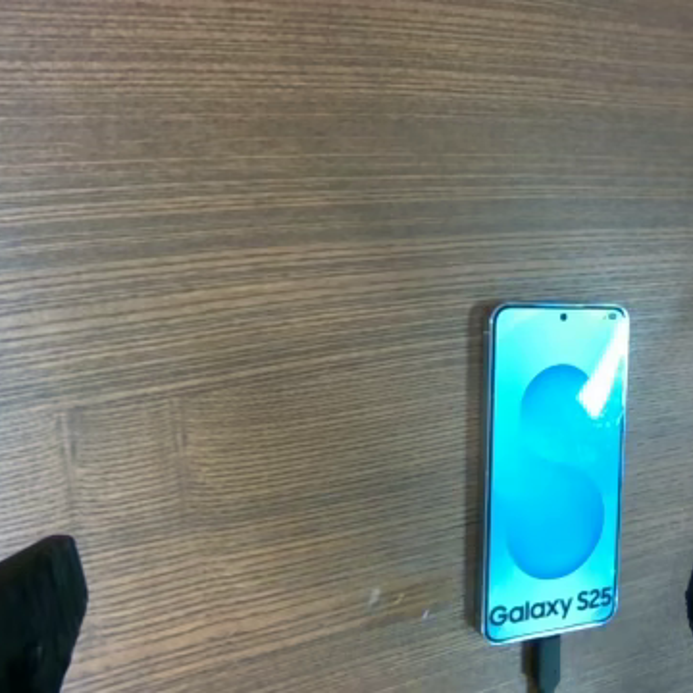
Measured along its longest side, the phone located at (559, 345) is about 14 cm.
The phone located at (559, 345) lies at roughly 27 cm from the camera.
